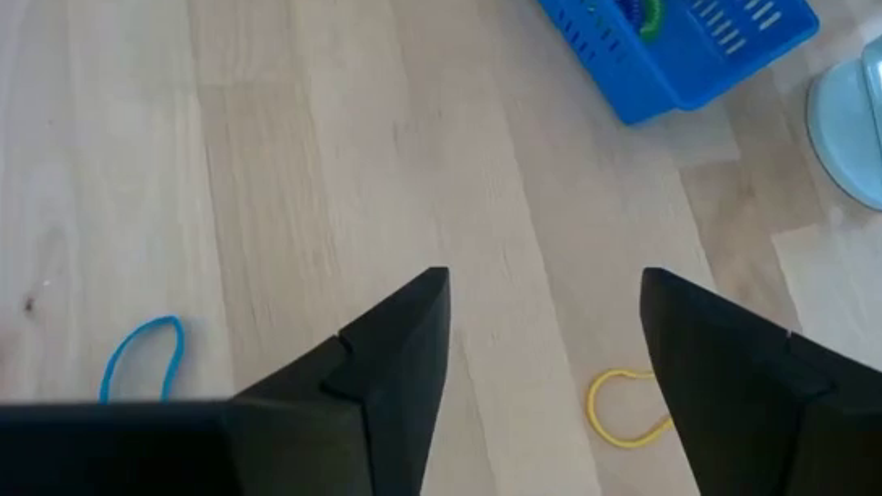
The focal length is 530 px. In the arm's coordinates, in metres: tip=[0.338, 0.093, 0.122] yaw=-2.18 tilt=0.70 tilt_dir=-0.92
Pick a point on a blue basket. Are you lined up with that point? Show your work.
Blue basket: pixel (741, 18)
Where the gripper would land if lowered straight down: (451, 330)
Error right in the picture ≈ 0.160 m
Error up in the picture ≈ 0.179 m
Picture right, in the arm's axes = (cos(yaw), sin(yaw)) = (cos(-2.18), sin(-2.18)) = (-0.572, -0.820)
Picture up, in the arm's axes = (-sin(yaw), cos(yaw)) = (0.820, -0.572)
Move = error right × picture right + error up × picture up = 0.160 × (-0.572, -0.820) + 0.179 × (0.820, -0.572) = (0.055, -0.234) m
Target = tip + move = (0.338, 0.093) + (0.055, -0.234) = (0.393, -0.141) m
Distance to move = √(0.055² + (-0.234)²) = 0.240 m
Lined up (within 0.02 m)? 0.240 ≥ 0.02, so no
